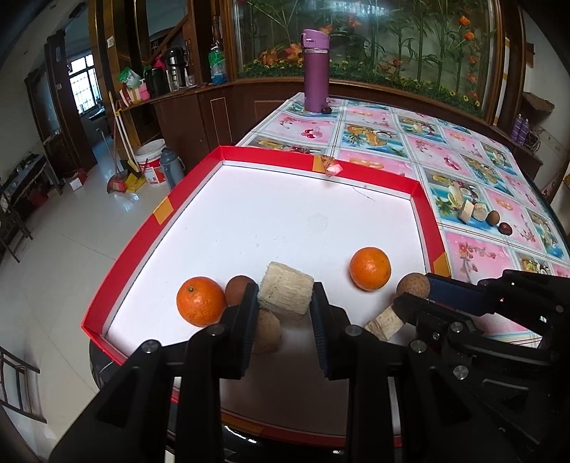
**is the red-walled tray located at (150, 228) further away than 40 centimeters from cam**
No

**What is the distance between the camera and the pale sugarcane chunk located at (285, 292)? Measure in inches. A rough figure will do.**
4 inches

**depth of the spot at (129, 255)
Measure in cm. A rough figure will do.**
15 centimeters

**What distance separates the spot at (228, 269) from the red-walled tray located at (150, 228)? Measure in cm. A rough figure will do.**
9 centimeters

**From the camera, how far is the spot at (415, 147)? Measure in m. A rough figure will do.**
0.35 meters

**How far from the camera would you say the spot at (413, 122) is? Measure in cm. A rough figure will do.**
45 centimeters

